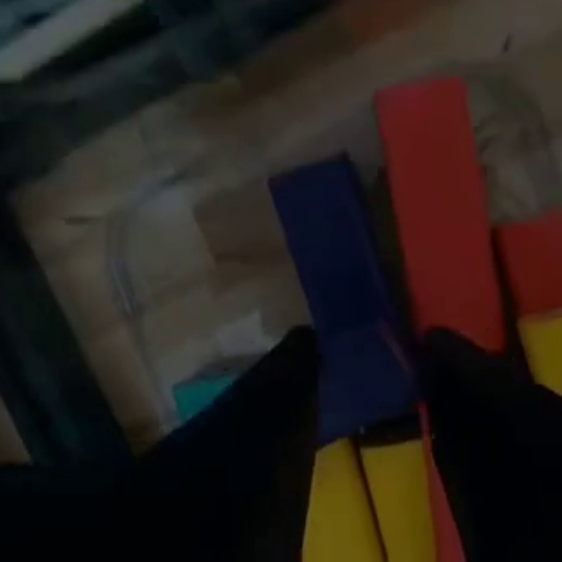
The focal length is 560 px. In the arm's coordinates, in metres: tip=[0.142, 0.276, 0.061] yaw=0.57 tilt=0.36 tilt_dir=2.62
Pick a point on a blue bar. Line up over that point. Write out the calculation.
Blue bar: at (337, 272)
Where the gripper would land: (389, 329)
Gap right in the image ≈ -0.016 m
Gap up in the image ≈ 0.015 m
Image right, in the arm's axes = (cos(yaw), sin(yaw)) = (cos(0.57), sin(0.57)) = (0.842, 0.540)
Image up, in the arm's axes = (-sin(yaw), cos(yaw)) = (-0.540, 0.842)
Move = gap right * image right + gap up * image up = -0.016 * (0.842, 0.540) + 0.015 * (-0.540, 0.842) = (-0.022, 0.004) m
New position = tip + move = (0.142, 0.276) + (-0.022, 0.004) = (0.120, 0.280) m
Distance to move = sqrt((-0.022)^2 + 0.004^2) = 0.022 m
Lined up before moving (within 0.02 m)? 0.022 >= 0.02, so no
